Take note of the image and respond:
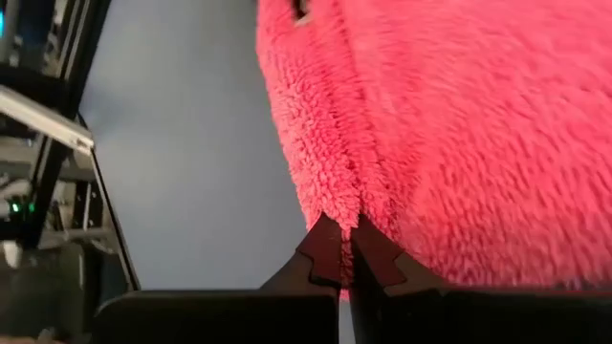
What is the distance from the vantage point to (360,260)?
7.4cm

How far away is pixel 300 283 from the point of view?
0.059 meters

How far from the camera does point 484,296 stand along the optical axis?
0.111 feet

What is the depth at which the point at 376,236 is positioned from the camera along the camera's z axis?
8.2 centimetres

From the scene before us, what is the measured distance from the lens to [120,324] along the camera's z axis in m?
0.034

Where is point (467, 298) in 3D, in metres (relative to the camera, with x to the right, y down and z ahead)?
(0.018, 0.014, 0.035)

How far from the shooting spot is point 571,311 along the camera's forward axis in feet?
0.110

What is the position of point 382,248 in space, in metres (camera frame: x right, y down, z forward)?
(0.018, 0.018, 0.075)

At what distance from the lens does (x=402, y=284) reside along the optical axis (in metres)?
0.059

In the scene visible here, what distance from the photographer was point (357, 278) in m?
0.079

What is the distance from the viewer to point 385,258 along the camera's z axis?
2.76 inches

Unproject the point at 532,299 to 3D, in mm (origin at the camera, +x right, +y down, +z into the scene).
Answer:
(25, 14, 34)

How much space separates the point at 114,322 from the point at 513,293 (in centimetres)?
4.5

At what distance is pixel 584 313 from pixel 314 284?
0.039m
